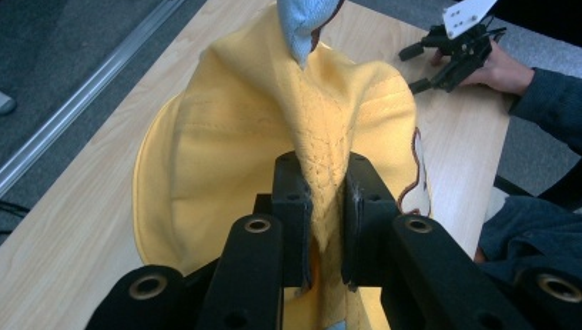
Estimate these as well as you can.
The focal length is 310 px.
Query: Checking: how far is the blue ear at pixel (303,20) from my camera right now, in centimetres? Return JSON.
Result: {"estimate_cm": 8.8}
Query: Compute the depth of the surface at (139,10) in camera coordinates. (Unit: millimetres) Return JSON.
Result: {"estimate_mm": 1425}
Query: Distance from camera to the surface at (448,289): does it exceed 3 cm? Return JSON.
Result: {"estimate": true}
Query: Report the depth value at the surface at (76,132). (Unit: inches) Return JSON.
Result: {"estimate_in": 46.4}
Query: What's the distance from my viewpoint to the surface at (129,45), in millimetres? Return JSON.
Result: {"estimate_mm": 1339}
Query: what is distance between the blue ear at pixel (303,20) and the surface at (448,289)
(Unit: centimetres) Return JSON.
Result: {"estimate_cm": 7.6}
